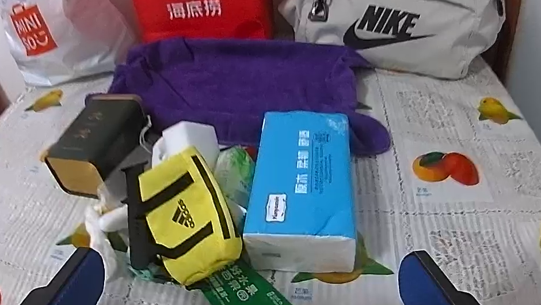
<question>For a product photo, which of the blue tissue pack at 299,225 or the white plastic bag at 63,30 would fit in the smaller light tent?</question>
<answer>the blue tissue pack</answer>
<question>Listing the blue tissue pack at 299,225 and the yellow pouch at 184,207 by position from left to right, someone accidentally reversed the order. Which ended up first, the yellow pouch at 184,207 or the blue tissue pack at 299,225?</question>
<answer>the blue tissue pack</answer>
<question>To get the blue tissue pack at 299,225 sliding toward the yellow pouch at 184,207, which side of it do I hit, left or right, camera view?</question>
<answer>right</answer>
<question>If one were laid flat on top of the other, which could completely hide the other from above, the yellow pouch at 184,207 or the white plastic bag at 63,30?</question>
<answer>the white plastic bag</answer>
